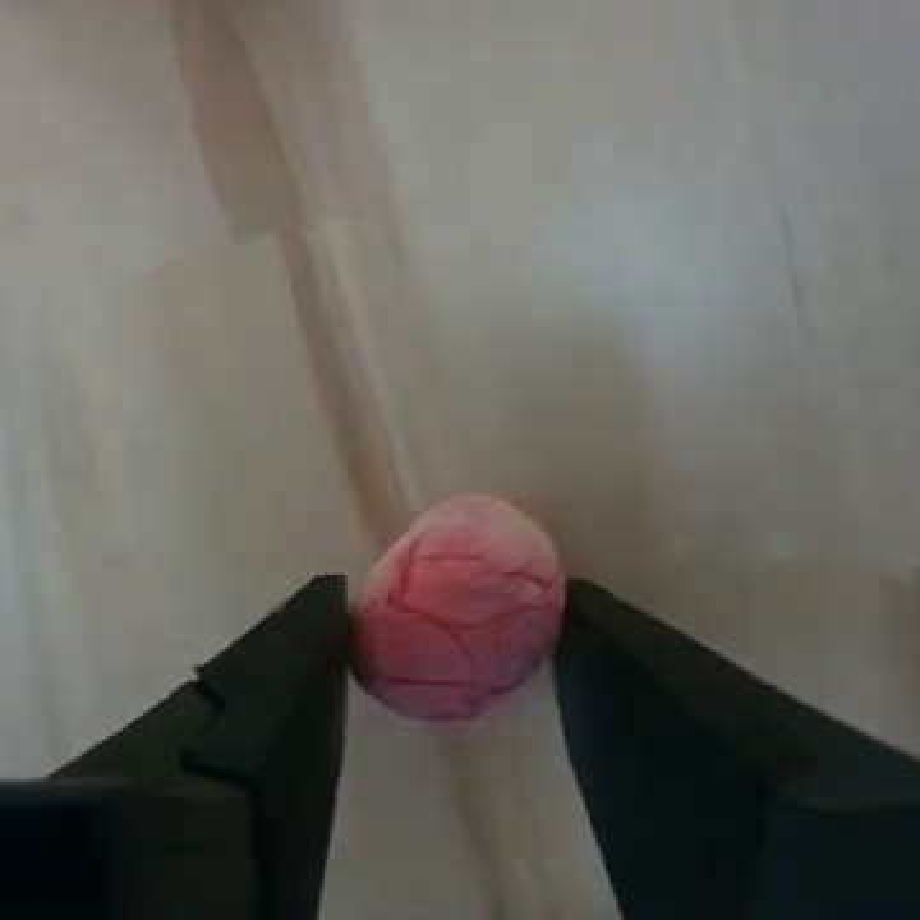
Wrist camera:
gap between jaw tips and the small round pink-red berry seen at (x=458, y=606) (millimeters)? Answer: 13 millimeters.
